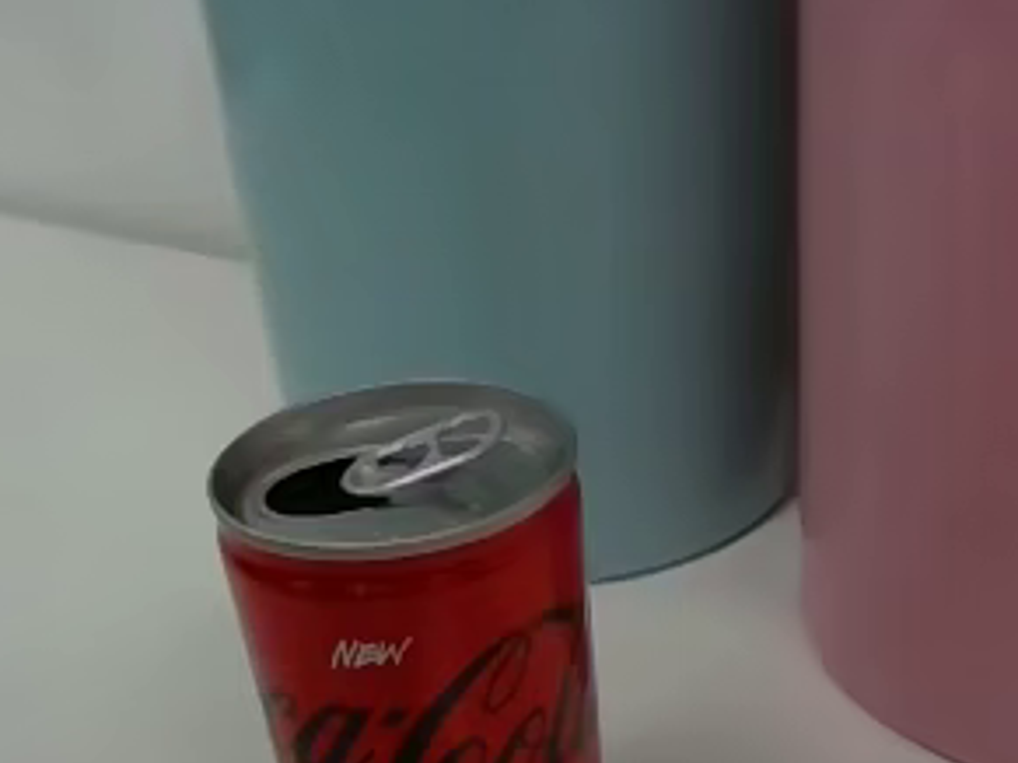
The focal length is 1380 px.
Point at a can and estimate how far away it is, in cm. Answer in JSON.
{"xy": [418, 617], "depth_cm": 17.8}
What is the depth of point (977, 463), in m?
0.252
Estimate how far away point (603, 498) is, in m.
0.346
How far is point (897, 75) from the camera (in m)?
0.233
